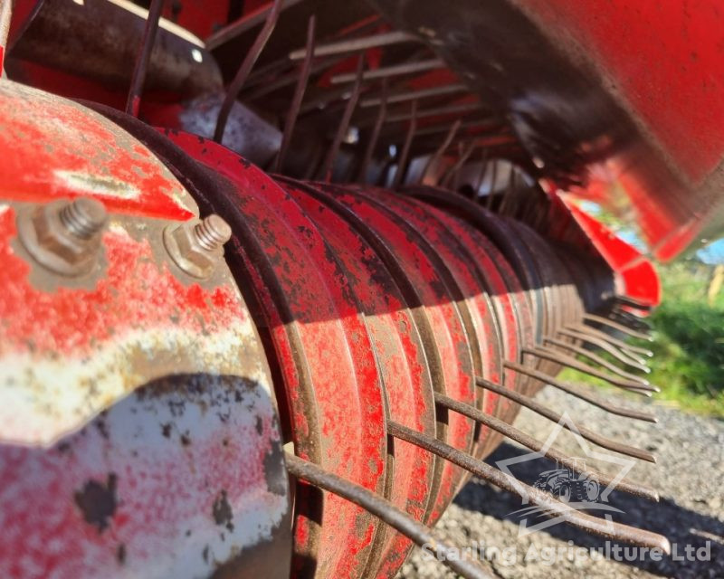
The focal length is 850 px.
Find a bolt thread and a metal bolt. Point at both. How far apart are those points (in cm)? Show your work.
Bolt thread: at (83, 217), depth ≈ 25.0 cm
Metal bolt: at (64, 234), depth ≈ 25.1 cm
Difference in the image plane ≈ 0.8 cm
Depth difference = 25.1 − 25.0 = 0.1 cm
Total distance = √(difference in the image plane² + depth difference²) = √(0.8² + 0.1²) = 0.8 cm
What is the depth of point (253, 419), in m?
0.288
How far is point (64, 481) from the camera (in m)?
0.239
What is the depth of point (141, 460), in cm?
25.5
